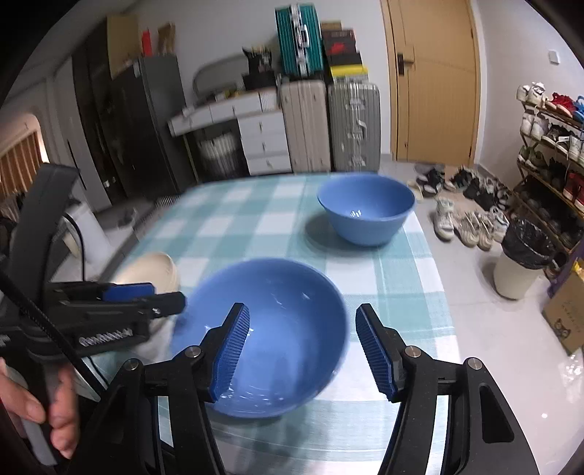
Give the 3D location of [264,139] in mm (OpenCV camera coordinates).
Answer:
(-276, -821, 1458)

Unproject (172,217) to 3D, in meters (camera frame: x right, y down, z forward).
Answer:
(-0.374, -0.102, 0.562)

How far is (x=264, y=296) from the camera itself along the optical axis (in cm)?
25.9

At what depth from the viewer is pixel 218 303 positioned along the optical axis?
23.9 centimetres

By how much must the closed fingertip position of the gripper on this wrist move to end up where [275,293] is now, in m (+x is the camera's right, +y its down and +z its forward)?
(-0.033, 0.010, 0.127)

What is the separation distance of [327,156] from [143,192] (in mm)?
1873

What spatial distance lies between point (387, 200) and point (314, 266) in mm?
194

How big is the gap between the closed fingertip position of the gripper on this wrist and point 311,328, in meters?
0.122

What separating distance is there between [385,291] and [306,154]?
1.411 metres

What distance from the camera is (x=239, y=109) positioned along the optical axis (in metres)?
1.305

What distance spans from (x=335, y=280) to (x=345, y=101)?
4.390 feet

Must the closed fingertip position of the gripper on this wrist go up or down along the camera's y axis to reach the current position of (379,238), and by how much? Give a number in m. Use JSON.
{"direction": "up", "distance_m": 0.060}

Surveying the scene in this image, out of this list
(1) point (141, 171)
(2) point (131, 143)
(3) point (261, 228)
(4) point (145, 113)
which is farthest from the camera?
(1) point (141, 171)

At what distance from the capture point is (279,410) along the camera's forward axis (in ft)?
0.421

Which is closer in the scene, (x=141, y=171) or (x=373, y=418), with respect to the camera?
(x=373, y=418)

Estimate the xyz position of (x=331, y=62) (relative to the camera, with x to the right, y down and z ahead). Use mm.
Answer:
(201, -1289, 1101)

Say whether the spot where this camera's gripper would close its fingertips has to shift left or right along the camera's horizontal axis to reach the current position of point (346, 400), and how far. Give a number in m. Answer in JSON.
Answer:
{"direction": "right", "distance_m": 0.047}

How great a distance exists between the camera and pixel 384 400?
0.194 meters

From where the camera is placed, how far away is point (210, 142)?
146.9 centimetres

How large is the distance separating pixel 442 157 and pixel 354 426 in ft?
7.548

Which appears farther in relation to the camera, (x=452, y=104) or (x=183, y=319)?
(x=452, y=104)

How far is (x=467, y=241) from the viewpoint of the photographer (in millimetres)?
922

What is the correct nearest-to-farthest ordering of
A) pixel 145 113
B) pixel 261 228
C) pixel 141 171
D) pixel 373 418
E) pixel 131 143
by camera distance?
pixel 373 418
pixel 261 228
pixel 145 113
pixel 131 143
pixel 141 171

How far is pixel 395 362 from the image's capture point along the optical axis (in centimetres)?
7.1

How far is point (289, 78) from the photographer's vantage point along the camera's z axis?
117.9cm

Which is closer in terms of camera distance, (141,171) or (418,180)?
(418,180)

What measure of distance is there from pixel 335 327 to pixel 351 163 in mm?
1494
